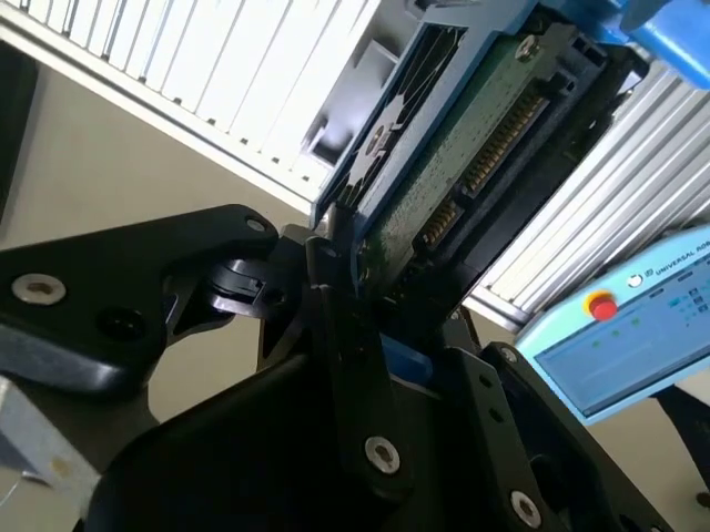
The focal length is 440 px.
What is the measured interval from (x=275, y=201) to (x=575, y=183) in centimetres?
104.1

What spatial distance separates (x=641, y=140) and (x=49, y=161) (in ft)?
5.208

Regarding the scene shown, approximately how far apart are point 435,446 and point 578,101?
78mm

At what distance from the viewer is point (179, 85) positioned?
1.567 feet

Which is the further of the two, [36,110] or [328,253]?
[36,110]

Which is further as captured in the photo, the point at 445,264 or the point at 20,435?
the point at 445,264

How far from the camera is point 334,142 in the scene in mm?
483

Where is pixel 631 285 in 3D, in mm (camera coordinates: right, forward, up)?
(340, 532, -26)

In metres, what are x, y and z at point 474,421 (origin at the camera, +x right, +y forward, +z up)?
(0.024, 0.086, -0.031)

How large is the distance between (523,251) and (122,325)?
0.543m

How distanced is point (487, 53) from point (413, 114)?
3.6cm

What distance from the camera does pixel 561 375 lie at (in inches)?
23.86

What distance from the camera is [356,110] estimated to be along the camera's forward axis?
464mm

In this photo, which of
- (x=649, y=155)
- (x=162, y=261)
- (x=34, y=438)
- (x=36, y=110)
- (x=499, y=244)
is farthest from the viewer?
(x=36, y=110)

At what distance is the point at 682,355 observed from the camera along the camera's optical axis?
59.4cm

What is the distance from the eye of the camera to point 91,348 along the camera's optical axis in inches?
2.47

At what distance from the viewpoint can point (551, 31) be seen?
9.6cm

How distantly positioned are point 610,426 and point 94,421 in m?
2.259

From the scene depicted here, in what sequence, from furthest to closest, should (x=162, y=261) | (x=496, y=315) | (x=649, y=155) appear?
1. (x=496, y=315)
2. (x=649, y=155)
3. (x=162, y=261)

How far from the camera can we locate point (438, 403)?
97 millimetres

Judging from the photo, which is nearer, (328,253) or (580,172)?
(328,253)

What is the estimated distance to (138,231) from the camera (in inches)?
3.52

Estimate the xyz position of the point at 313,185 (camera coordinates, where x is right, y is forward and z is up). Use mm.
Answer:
(-47, 525, 93)
